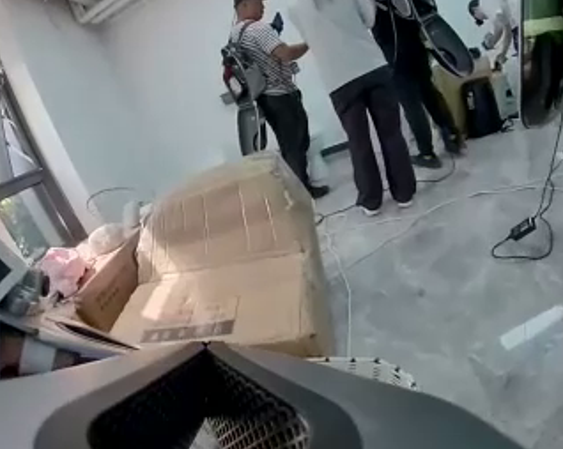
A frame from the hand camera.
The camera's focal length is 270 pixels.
The spot at pixel [448, 151] farther than the spot at pixel [94, 207] by?
A: 1.1 ft B: 1.6 ft
A
So how far away from us is the spot at pixel [68, 289] in this picture?
A: 7.6 ft B: 3.4 ft C: 5.1 ft D: 2.3 ft
D
Can you tell me whether the spot at pixel [13, 98] or the spot at pixel [222, 85] is closer to the camera?
A: the spot at pixel [222, 85] B: the spot at pixel [13, 98]
B
Find the depth of the spot at pixel [438, 94].
A: 9.5 ft B: 3.4 ft C: 5.7 ft D: 15.9 ft
C
I'm wondering how far the spot at pixel [438, 94] is from the spot at pixel [68, 289].
A: 15.3 ft B: 7.8 ft
B
Report the point-to-point distance between the spot at pixel [94, 207] and the spot at pixel [13, 98].
A: 3.6 ft B: 0.7 ft C: 2.1 ft D: 1.2 ft
A
How far does the spot at pixel [11, 78] lie from the point of view of this shot?
A: 6.0 ft B: 15.0 ft C: 9.5 ft D: 3.8 ft
D
